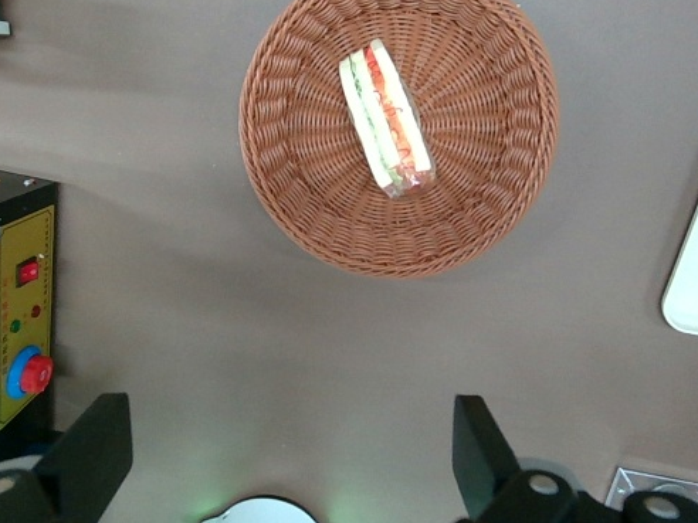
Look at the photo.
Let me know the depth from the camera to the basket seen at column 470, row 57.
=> Approximately 0.525 meters.
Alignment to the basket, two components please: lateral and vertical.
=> Right: 0.142 meters, up: 0.152 meters.
